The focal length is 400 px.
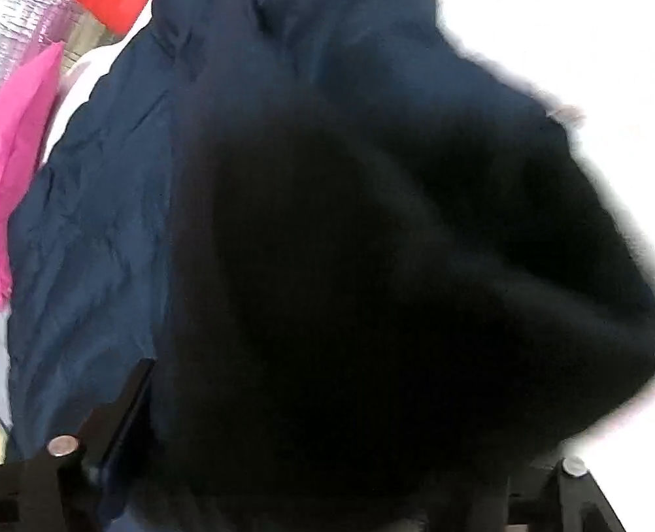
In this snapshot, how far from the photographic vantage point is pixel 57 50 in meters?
0.441

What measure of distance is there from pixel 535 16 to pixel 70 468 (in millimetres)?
190

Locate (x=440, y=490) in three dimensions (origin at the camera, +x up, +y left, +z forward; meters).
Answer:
(-0.044, -0.024, 0.069)

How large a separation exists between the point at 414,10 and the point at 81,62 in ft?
2.166

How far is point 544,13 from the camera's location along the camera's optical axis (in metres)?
0.109

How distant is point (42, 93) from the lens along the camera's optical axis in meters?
0.448

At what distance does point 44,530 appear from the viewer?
0.042 meters

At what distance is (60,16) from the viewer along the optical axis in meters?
0.649

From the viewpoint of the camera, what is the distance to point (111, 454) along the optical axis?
0.067 metres

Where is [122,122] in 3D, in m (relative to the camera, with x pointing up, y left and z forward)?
(0.110, 0.151, 0.260)

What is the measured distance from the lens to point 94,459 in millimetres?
64

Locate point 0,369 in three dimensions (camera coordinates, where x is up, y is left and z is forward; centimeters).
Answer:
(-20.3, 60.3, 55.2)

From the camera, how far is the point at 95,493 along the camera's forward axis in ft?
0.199

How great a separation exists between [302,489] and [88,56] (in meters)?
0.749

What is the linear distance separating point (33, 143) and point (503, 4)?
63.7cm

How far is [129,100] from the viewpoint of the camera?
26.1cm
